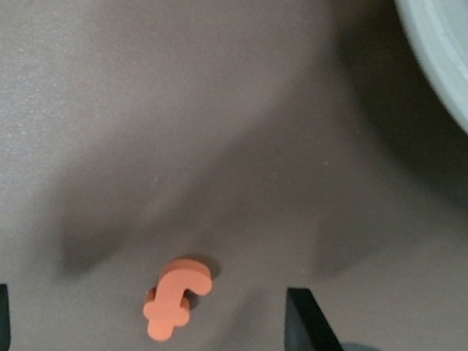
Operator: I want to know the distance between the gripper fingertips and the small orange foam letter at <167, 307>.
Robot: Looks like 0.3 inches.
